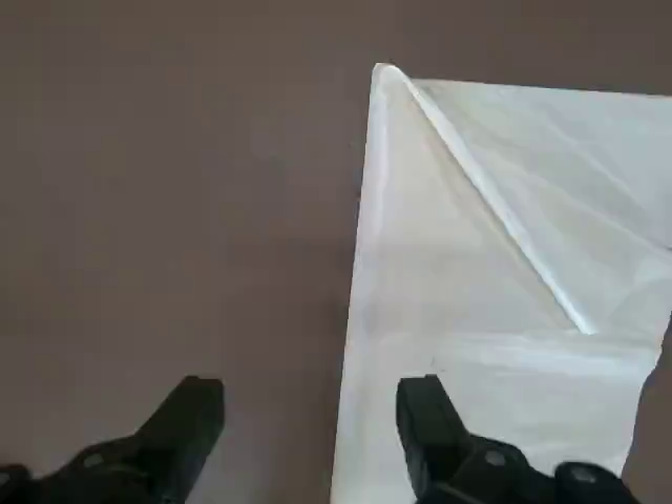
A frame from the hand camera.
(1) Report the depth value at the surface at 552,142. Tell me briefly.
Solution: About 53.7 centimetres from the camera.
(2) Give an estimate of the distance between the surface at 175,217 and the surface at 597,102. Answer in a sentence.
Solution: The distance is about 59.1 centimetres.
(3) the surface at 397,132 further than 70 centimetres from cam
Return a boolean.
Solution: False
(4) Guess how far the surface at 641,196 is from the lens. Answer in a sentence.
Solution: The camera is 54.7 centimetres from the surface at 641,196.
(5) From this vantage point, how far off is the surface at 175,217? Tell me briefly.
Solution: Depth: 57.4 centimetres.
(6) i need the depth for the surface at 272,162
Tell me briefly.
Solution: 55.5 centimetres from the camera.
